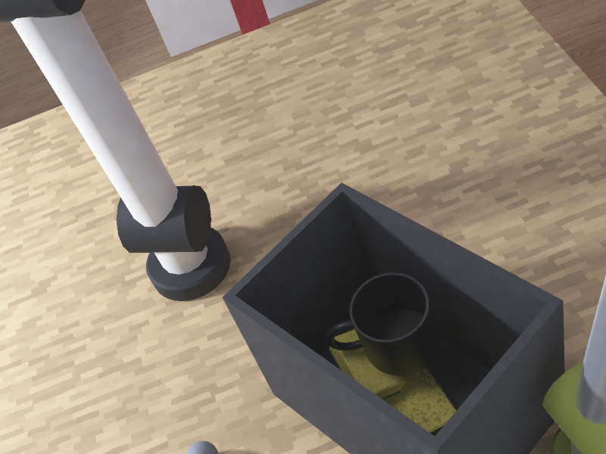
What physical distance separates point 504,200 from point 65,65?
24.90 inches

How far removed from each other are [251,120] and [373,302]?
0.553 m

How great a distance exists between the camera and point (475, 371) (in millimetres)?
1067

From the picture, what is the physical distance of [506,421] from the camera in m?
0.883

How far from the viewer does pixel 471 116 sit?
53.37 inches

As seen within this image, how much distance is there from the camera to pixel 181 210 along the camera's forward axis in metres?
1.149

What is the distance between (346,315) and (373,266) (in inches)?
3.35

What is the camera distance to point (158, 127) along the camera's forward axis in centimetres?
152.1

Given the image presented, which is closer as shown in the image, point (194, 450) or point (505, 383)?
point (505, 383)

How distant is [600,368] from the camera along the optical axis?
78.0 centimetres

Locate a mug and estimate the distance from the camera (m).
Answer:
[389, 319], 1.047 m

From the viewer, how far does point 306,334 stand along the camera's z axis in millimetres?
1091

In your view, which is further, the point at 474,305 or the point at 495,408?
the point at 474,305

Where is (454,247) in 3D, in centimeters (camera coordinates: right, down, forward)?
(16.2, 2.1, 92.3)

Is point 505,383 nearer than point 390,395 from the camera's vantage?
Yes

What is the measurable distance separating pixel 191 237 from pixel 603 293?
0.591 meters

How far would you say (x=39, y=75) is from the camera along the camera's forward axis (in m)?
2.888

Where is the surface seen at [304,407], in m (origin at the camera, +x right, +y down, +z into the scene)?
(0.002, 0.217, 1.039)
